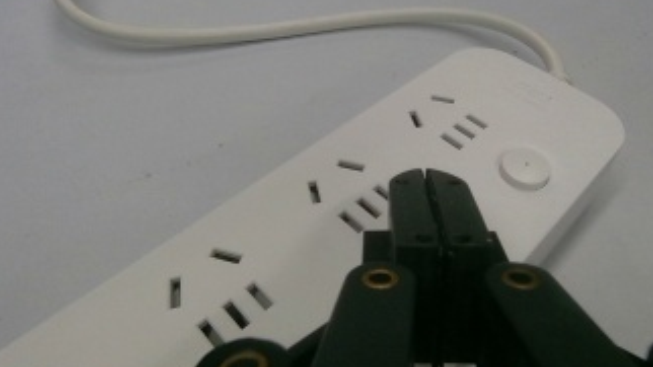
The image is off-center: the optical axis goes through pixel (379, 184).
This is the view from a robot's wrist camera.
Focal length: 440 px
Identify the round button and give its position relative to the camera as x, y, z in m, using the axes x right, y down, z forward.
(0.042, -0.006, 0.127)
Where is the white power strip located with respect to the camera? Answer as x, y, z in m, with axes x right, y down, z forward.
(-0.024, 0.015, 0.110)
